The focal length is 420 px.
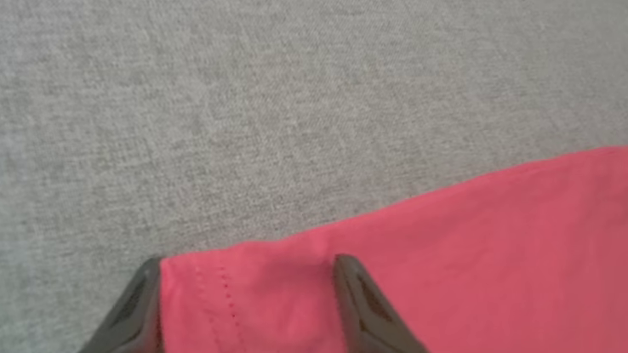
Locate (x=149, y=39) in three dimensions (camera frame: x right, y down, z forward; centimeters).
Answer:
(-4.5, -3.8, 11.4)

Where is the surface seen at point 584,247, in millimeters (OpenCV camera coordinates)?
(93, 25, 155)

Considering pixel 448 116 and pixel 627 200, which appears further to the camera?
pixel 627 200

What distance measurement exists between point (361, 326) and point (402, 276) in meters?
0.04

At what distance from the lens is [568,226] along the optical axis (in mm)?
156

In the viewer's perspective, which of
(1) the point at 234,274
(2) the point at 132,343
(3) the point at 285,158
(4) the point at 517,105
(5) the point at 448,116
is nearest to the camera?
(2) the point at 132,343

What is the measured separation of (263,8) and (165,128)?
57 millimetres

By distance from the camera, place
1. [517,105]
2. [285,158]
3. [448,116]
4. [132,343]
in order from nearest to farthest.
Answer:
[132,343]
[285,158]
[448,116]
[517,105]

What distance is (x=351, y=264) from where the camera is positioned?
102 millimetres

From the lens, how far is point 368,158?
13.1 centimetres

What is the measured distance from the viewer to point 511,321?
0.415ft

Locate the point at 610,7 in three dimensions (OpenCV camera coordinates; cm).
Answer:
(16.2, -9.2, 26.3)

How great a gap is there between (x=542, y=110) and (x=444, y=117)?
0.06m

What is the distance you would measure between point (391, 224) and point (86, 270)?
0.272 ft

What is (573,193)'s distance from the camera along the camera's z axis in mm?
165

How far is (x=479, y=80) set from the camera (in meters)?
0.17

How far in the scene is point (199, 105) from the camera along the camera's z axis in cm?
11.2

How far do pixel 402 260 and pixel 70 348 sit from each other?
0.289ft

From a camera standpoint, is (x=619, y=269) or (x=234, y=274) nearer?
(x=234, y=274)

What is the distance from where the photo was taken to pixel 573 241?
15.4 centimetres

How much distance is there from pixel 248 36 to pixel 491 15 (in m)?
0.12

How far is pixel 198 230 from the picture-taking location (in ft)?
0.32

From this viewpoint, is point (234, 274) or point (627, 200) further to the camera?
point (627, 200)
